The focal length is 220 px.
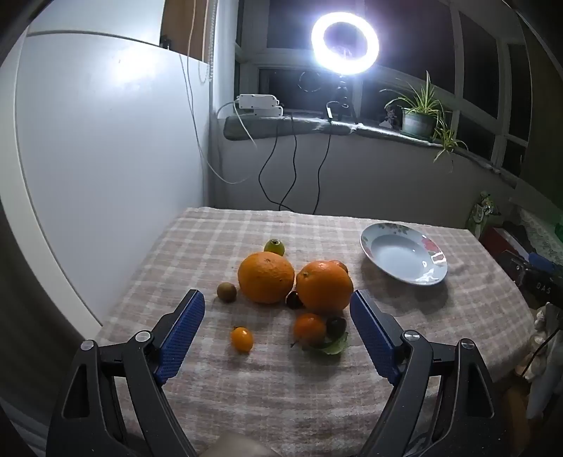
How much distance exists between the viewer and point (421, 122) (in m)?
0.615

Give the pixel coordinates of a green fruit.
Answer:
(274, 247)

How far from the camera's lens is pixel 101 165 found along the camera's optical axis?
0.225 meters

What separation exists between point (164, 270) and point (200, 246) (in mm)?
82

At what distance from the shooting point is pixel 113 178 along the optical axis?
0.256 meters

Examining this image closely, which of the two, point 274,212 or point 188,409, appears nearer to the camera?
point 188,409

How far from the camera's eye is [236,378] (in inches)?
7.40

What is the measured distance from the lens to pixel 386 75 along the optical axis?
102.7 centimetres

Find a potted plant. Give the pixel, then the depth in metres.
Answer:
(419, 116), 0.606 metres

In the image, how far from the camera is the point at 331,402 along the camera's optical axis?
166 mm

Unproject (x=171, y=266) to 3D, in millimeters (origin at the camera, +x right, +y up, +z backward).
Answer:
(-177, -54, -326)

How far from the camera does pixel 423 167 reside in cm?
66.7

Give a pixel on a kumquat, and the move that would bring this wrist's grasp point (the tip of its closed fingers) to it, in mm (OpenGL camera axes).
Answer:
[242,339], offset (-38, -80, -81)

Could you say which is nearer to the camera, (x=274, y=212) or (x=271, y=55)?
(x=274, y=212)

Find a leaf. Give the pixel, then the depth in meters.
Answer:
[333,346], 0.211 meters

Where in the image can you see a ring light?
(345, 42)

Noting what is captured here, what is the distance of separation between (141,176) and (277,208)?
50.7 cm

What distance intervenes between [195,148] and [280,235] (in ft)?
1.233

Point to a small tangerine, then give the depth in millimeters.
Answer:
(310, 329), 215 millimeters

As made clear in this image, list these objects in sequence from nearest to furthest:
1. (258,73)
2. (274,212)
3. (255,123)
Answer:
(274,212) < (255,123) < (258,73)

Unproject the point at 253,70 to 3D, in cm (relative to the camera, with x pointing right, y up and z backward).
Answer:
(-15.3, 104.4, -109.5)

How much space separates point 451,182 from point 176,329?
3.371ft

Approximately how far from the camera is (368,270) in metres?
0.340
